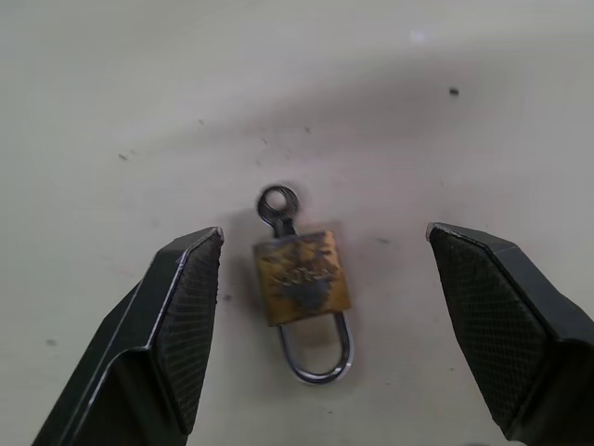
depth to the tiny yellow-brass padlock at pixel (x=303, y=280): 3.9in
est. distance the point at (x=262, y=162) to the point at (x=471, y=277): 2.8in
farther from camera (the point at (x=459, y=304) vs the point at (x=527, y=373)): The point at (x=459, y=304)
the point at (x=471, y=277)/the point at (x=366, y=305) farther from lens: The point at (x=366, y=305)
